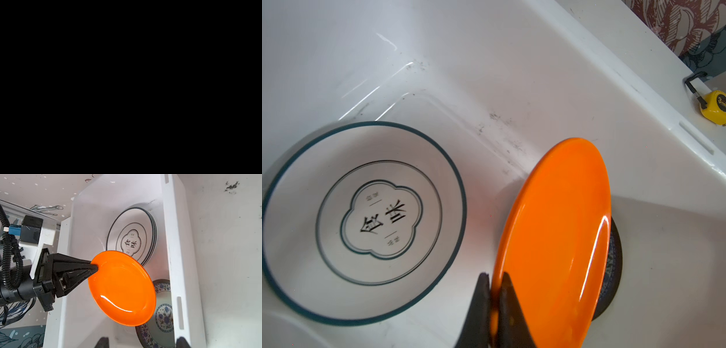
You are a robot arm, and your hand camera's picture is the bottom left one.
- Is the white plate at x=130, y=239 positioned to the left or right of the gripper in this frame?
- left
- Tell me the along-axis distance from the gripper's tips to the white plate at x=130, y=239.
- 39.1 cm
